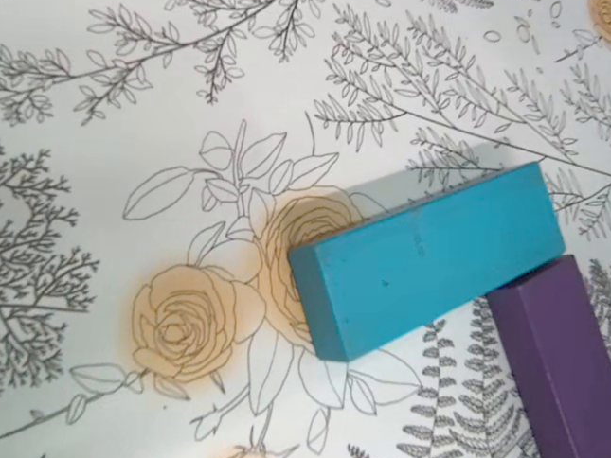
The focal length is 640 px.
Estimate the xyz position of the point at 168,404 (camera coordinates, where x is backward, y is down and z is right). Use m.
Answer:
(-0.151, 0.038, -0.032)

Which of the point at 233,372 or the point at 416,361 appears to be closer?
the point at 233,372

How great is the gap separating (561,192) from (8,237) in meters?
0.181

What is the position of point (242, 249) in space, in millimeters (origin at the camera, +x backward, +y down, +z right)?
(-165, 4, -16)

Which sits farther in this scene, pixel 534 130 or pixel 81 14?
pixel 534 130

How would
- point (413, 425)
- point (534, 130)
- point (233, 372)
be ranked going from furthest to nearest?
point (534, 130) > point (413, 425) > point (233, 372)

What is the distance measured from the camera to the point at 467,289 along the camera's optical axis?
0.182 metres

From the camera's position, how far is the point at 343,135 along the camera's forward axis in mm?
186

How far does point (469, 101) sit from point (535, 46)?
1.71 inches

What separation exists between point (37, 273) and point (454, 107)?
0.447 ft

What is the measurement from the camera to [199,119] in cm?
16.4

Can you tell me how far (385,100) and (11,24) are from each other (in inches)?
4.18

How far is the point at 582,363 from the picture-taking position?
0.200 metres

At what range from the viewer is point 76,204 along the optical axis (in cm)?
14.6

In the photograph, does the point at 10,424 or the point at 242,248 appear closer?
the point at 10,424

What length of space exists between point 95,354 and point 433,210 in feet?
0.312

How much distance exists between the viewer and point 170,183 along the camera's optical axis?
158mm

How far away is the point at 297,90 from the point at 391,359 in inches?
3.00

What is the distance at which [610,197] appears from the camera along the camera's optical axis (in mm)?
242

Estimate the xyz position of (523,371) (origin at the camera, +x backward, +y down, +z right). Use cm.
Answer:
(-20.1, 4.0, 6.7)

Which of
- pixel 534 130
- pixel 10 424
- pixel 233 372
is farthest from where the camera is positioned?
pixel 534 130

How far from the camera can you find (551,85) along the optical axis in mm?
235

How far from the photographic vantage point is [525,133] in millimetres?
224
